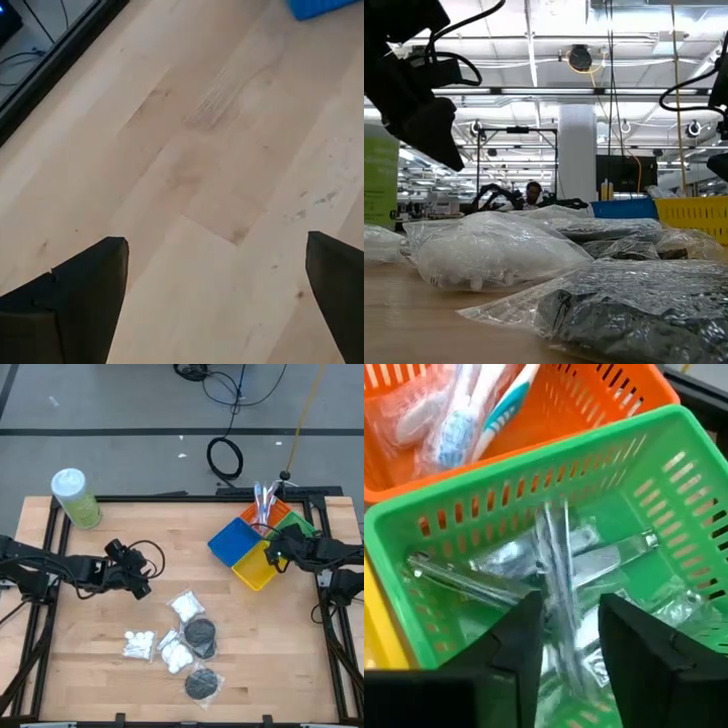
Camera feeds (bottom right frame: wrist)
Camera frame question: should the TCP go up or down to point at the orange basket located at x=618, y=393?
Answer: up
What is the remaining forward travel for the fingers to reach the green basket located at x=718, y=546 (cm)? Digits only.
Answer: 5.5
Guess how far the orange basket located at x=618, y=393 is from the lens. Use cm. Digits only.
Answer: 17.7
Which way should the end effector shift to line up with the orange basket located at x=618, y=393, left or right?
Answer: right
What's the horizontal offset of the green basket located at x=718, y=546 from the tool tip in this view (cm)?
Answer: 7.9 to the right
